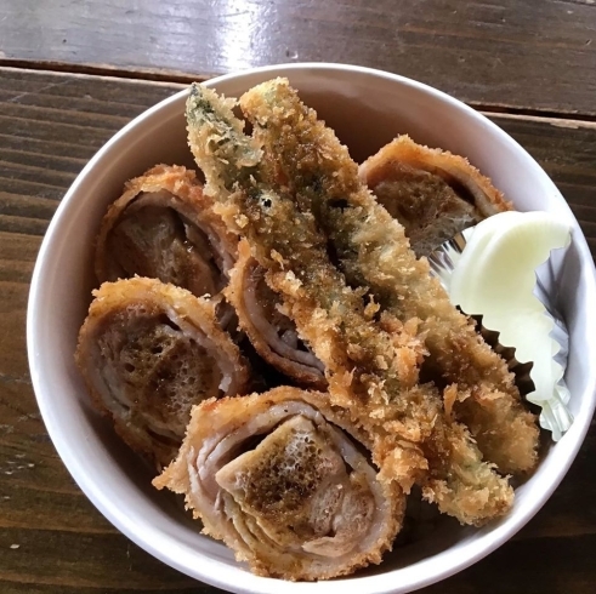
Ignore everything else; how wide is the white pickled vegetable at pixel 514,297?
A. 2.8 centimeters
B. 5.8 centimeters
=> A
